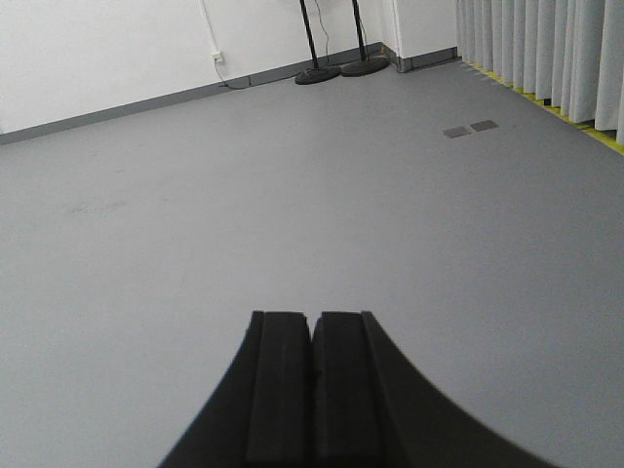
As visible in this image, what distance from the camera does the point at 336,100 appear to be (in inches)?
128.36

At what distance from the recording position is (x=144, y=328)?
5.329 feet

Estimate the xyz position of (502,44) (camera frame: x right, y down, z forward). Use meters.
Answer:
(1.002, -0.932, 2.618)

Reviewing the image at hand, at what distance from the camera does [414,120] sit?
2.669m

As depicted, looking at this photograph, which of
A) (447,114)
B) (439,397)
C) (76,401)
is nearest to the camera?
(439,397)

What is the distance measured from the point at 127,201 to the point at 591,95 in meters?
2.244

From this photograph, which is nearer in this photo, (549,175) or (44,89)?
(549,175)

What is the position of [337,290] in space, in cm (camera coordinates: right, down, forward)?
(7.5, 23.4, 157.4)

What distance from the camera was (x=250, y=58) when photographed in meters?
4.036

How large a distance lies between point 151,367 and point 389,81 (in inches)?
101.68

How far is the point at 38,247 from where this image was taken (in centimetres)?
234.7

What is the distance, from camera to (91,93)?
4053 millimetres

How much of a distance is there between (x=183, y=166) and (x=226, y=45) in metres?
1.586

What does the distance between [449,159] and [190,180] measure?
1.359 metres

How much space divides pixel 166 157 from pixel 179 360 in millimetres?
1859

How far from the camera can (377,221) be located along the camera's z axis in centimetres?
186.8

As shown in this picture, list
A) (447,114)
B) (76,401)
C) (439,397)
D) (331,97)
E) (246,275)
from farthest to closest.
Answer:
(331,97), (447,114), (246,275), (76,401), (439,397)

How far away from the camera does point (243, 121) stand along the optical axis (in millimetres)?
3338

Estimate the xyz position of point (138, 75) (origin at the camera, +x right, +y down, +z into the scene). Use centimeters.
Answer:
(-145.4, -118.1, 402.3)

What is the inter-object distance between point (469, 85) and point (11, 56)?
11.514ft

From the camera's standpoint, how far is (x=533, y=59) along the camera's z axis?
2371 mm

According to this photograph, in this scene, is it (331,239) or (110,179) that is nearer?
(331,239)

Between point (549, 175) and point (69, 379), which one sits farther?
point (549, 175)
